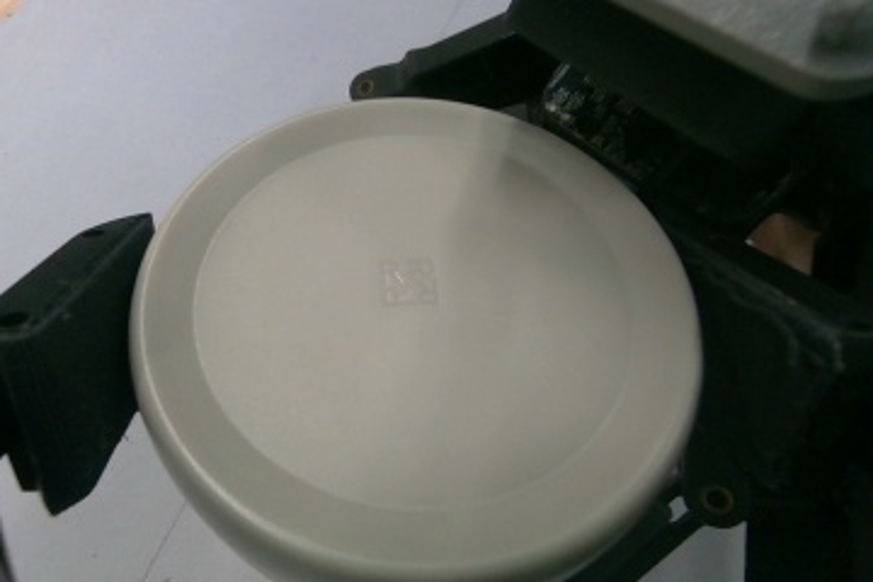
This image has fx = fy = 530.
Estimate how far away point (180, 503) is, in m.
0.207
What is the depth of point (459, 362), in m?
0.070
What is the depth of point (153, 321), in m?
0.072
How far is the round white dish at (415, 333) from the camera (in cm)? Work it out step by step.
Physical size ≈ 7.6 cm
Opposite edges: (132, 340), (699, 340)
Apparent size = 699 − 132 = 567 px
Distance from the camera = focal length × physical size ÷ apparent size = 530 × 7.6 ÷ 567 = 7.1 cm
